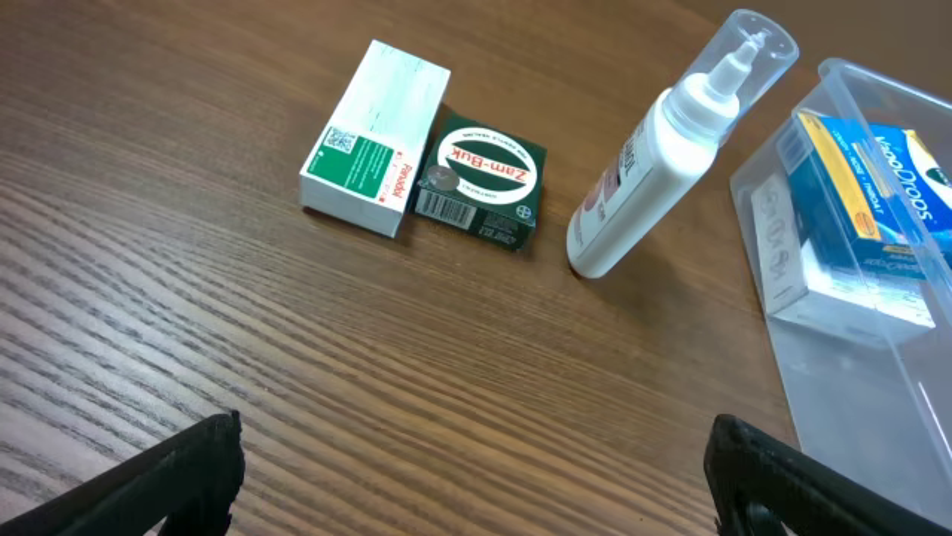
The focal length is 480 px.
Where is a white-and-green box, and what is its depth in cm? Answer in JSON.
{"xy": [362, 164], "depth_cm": 23.6}
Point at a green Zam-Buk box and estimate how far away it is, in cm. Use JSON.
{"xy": [481, 179], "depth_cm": 25.7}
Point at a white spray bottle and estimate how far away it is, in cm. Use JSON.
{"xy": [670, 151], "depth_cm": 20.0}
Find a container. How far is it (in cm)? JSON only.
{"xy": [857, 319], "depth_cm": 23.6}
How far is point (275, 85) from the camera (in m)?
0.282
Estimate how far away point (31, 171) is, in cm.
21.2
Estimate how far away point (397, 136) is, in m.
0.252
